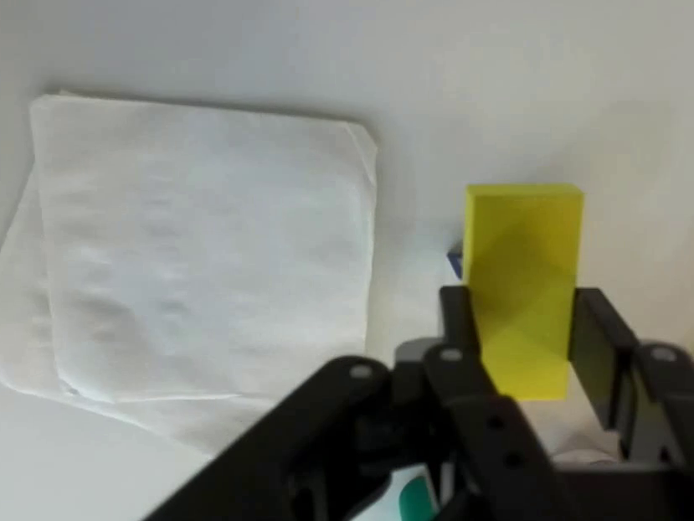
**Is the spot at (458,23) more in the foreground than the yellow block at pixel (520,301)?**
no

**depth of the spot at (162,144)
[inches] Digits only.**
9.3

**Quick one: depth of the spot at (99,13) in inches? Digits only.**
8.8

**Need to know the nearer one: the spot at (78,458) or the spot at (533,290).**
spot at (533,290)

